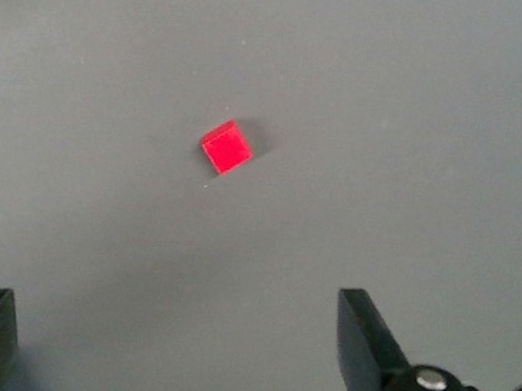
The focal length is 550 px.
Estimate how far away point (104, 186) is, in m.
0.573
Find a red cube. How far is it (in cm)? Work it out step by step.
Pixel: (224, 144)
Edges: (215, 128), (237, 166)
Size in pixels = sqrt((237 - 215)**2 + (166 - 128)**2) = 44 px
Real size ~ 4.4 cm
Distance from the camera = focal length * real size / size in pixels = 550 * 4.4 / 44 = 55.0 cm
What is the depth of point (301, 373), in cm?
61.5
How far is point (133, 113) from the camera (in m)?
0.558
